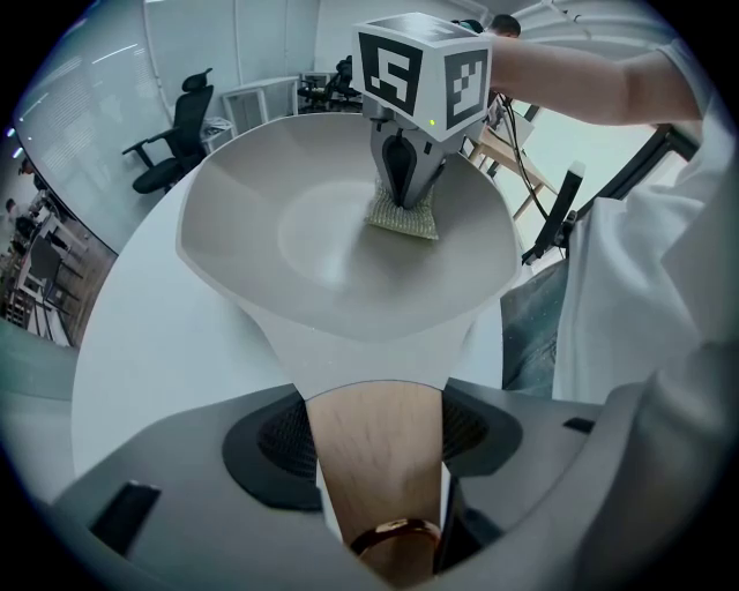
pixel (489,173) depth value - 201cm
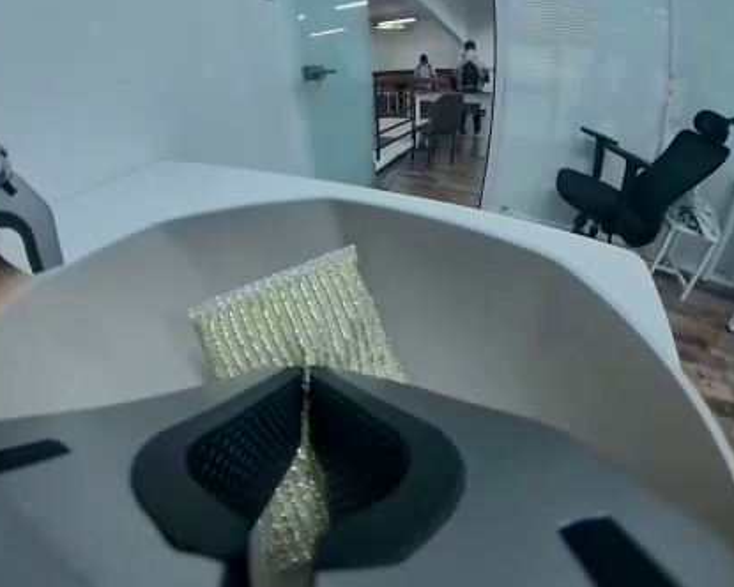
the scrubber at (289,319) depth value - 12cm
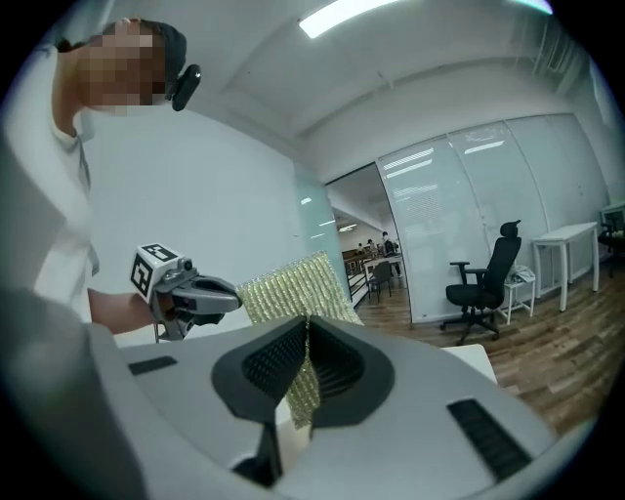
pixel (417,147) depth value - 162cm
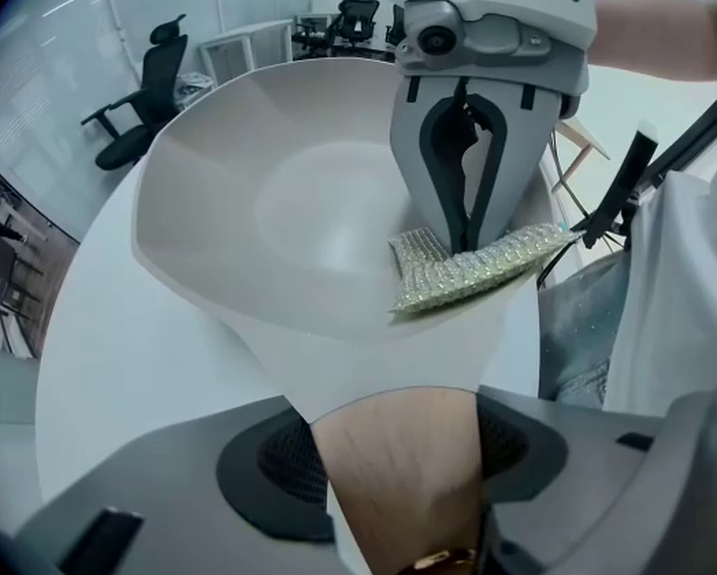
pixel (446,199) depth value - 10cm
